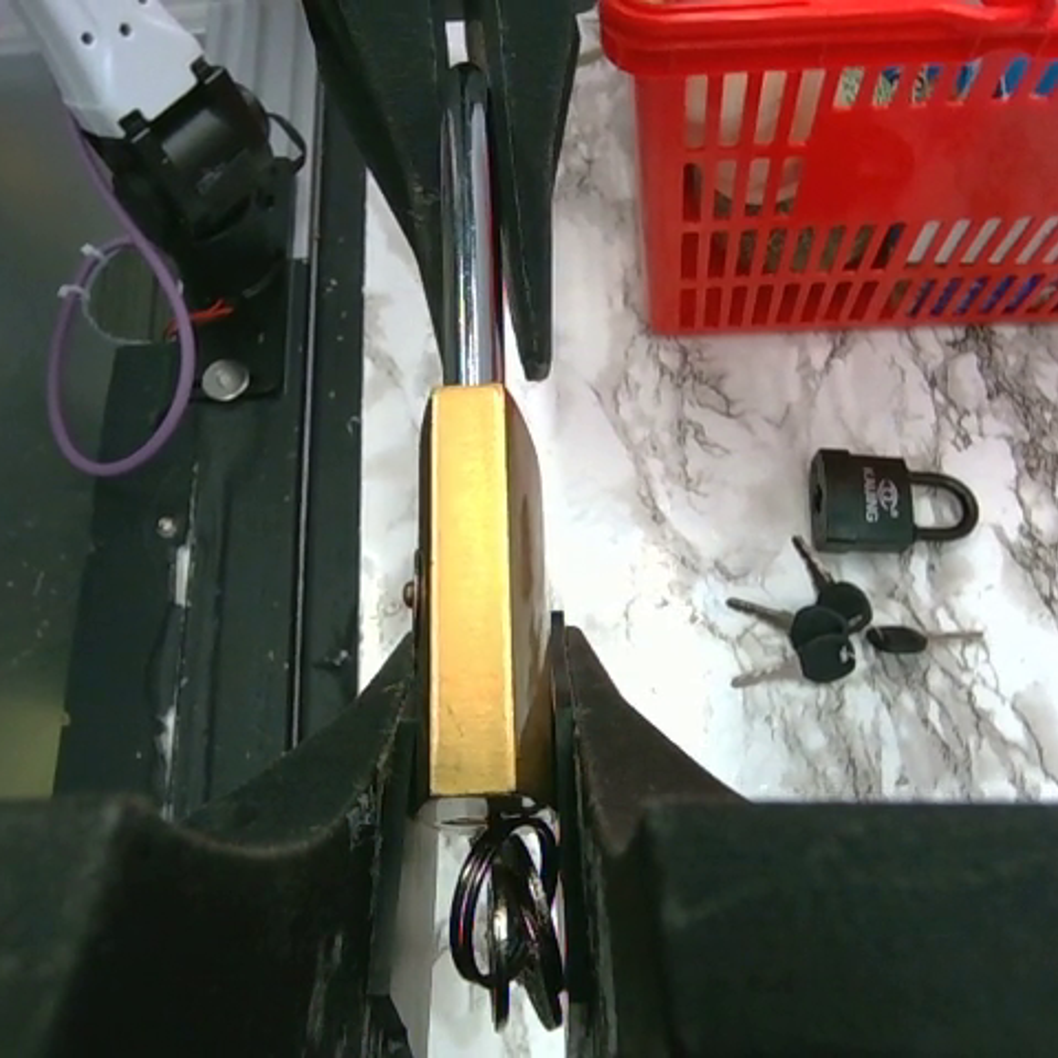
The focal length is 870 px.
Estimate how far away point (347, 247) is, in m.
0.59
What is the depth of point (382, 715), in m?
0.10
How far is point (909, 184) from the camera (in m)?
0.40
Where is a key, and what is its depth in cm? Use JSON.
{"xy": [840, 596], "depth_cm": 45.7}
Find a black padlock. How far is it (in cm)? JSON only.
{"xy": [860, 494], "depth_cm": 46.3}
